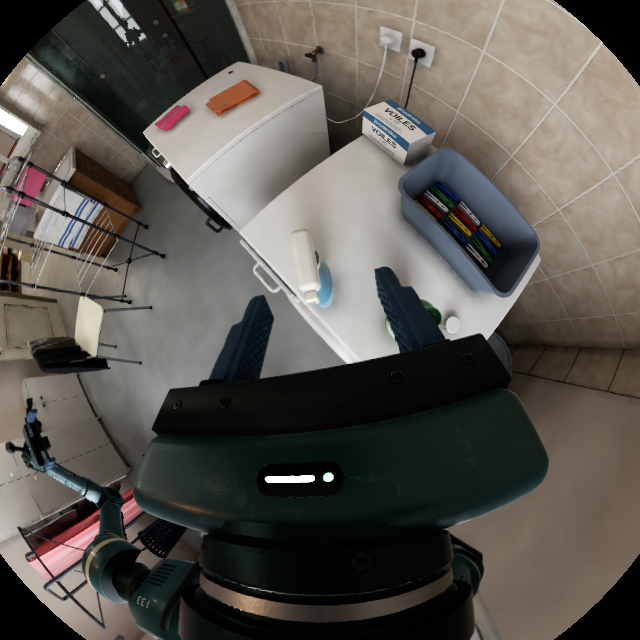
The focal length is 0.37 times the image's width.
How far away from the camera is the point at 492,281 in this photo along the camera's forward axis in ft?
1.445

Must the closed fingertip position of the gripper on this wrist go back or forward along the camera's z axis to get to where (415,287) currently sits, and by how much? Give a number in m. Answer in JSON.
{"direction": "forward", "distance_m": 0.329}

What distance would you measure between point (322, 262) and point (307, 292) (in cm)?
12.4

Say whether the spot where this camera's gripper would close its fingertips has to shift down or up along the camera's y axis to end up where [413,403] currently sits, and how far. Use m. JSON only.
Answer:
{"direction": "down", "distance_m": 0.036}

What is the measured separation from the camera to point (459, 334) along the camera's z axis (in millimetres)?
465

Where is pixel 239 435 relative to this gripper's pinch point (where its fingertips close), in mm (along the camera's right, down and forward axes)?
(-23, 47, -95)

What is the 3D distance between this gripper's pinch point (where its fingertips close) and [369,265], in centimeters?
37.1

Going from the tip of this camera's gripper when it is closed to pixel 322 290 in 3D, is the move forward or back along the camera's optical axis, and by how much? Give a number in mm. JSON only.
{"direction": "forward", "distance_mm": 212}

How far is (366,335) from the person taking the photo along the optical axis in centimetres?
48.6

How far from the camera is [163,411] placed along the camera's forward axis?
0.219ft

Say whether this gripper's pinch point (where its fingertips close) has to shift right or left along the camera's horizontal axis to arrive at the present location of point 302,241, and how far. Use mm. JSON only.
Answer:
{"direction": "left", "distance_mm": 21}

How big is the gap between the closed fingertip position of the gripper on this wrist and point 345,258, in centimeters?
37.0

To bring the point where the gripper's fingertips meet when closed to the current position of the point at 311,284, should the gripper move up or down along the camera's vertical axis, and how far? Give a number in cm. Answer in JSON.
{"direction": "up", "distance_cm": 2.2}

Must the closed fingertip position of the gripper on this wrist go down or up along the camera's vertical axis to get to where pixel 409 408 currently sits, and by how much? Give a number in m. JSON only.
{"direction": "down", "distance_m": 0.037}

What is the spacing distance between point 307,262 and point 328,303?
0.192 metres

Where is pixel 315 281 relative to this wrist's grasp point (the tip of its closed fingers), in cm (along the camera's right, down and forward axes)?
(-0.6, -2.5, 10.3)

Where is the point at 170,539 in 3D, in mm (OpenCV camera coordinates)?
(-1239, 1820, 1088)

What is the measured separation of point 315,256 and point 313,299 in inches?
2.26

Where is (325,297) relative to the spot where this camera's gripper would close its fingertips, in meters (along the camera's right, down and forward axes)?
(0.008, -0.020, 0.233)

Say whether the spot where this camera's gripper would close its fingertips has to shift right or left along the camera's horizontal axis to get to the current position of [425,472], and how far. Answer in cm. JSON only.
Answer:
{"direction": "right", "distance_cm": 1.9}
